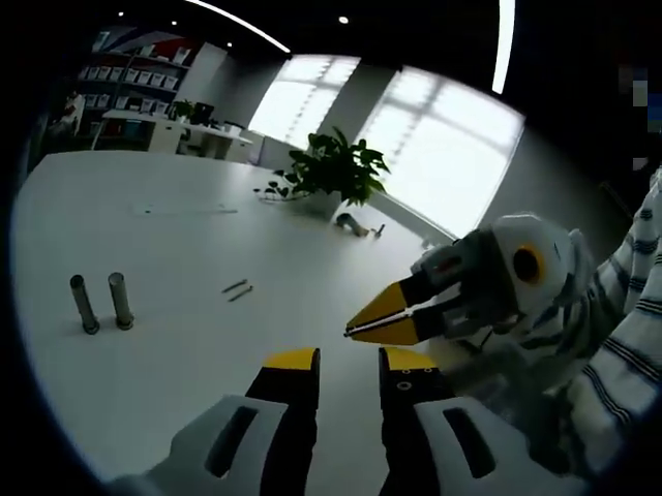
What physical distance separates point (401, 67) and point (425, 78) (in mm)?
371

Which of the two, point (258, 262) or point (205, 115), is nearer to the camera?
point (258, 262)

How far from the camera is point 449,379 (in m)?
0.277

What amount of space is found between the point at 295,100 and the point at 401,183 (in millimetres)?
2383

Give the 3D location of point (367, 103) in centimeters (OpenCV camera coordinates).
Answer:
(28.9, -193.4, 236.6)

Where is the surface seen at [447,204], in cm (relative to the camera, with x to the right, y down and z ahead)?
(112.6, -53.5, 219.8)

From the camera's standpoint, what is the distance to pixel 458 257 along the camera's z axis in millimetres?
158

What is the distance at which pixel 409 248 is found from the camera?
3.888 feet

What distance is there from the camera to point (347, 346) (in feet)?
1.037

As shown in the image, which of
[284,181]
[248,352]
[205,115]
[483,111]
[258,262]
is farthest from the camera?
[205,115]

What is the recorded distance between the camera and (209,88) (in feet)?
10.419

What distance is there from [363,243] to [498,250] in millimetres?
702

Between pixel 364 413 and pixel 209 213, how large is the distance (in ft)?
1.691

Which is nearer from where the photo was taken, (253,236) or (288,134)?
(253,236)

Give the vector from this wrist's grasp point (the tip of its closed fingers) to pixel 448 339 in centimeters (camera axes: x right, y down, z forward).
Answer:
(7.5, 0.8, 3.0)

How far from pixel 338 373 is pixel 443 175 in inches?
95.63

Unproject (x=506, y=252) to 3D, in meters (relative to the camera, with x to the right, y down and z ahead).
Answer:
(0.115, 0.000, 0.126)

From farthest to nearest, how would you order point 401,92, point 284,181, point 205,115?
point 205,115 > point 401,92 > point 284,181

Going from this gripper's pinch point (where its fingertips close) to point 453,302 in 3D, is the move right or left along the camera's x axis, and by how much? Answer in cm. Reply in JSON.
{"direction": "right", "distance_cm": 8.1}

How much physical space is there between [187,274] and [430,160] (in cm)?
252.4

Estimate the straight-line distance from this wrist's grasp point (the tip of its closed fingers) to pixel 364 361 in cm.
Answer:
21.8

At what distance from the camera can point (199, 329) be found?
8.20 inches

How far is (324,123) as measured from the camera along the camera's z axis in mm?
2669

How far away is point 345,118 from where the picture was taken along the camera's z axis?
2.521m

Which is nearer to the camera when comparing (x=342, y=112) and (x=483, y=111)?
(x=483, y=111)

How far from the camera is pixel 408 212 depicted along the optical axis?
236.0 cm

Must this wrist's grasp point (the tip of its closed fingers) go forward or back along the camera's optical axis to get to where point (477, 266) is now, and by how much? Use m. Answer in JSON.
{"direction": "forward", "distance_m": 0.038}
